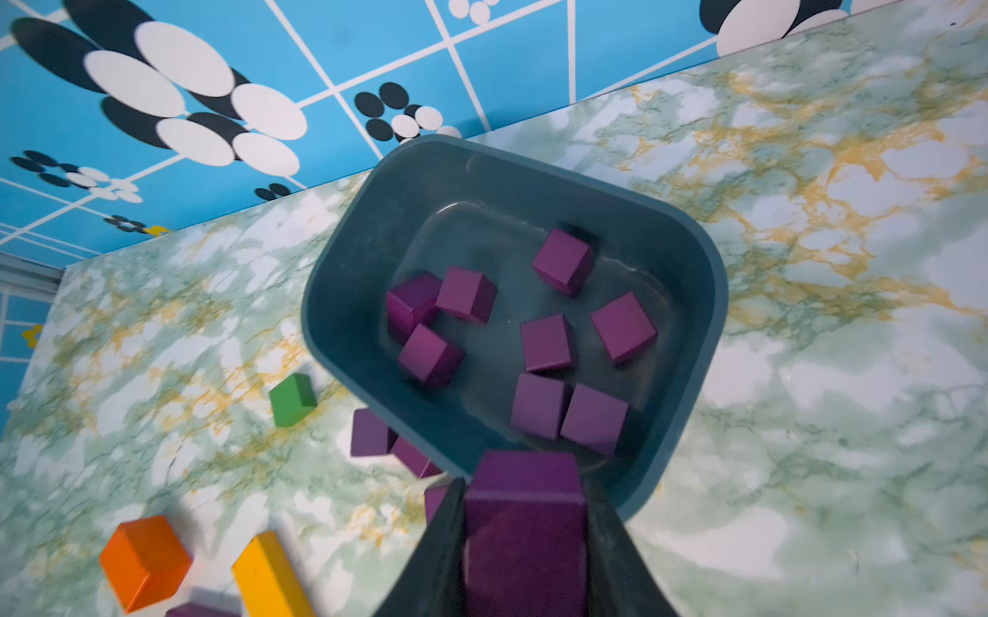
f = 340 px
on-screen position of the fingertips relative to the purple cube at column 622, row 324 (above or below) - below
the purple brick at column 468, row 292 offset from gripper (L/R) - 3.3 cm to the left
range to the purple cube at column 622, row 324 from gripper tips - 13.0 cm
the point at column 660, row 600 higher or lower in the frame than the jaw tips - lower
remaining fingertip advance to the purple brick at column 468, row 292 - 15.4 cm
